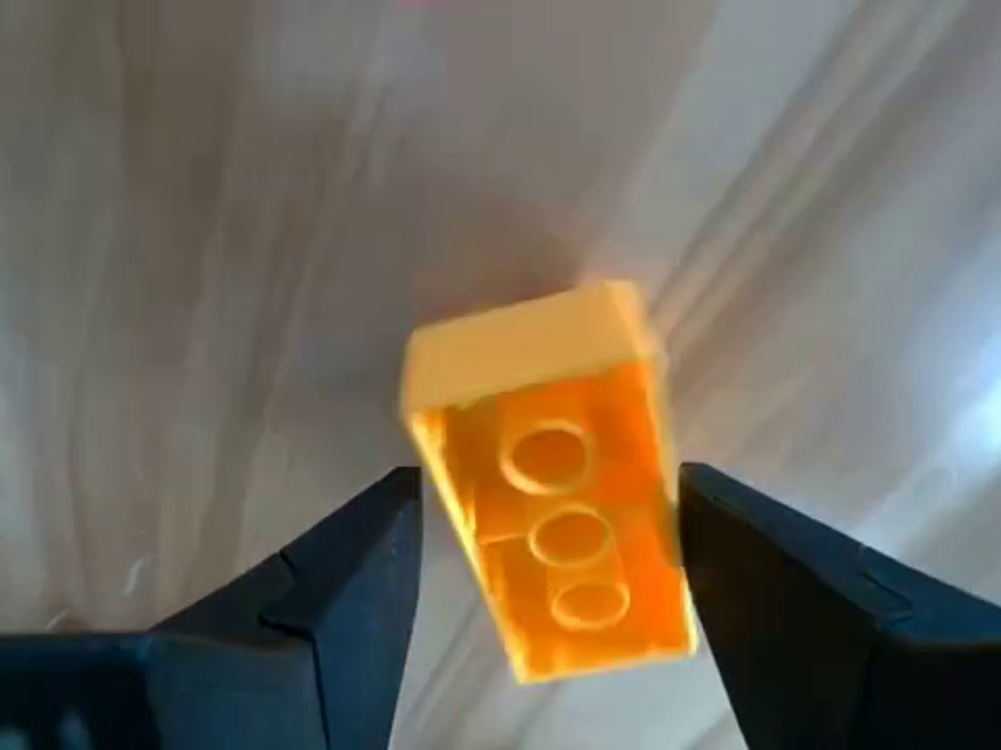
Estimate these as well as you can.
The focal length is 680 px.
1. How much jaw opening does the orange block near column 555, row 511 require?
Best guess: 0.033 m.
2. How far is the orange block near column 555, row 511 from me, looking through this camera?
Looks like 0.097 m.
